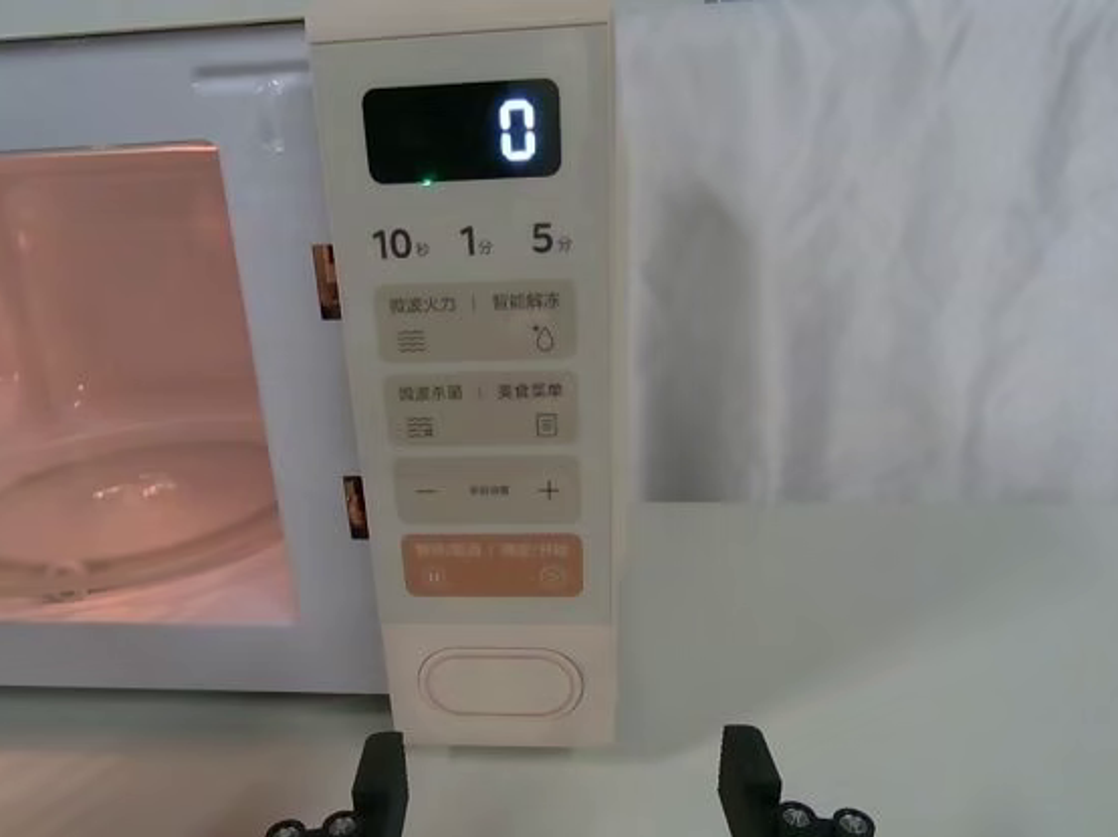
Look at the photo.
<question>Which one is more in the foreground, the button at <501, 682> or the display at <517, 134>?</question>
<answer>The display</answer>
<question>Along whichever side is longest, how long is the orange key at <491, 567> in m?</question>
<answer>0.058 m</answer>
<question>The button at <501, 682> — real length in m?</question>
<answer>0.057 m</answer>
<question>Could you estimate how far the orange key at <491, 567> is from the camera in m?</question>
<answer>0.260 m</answer>
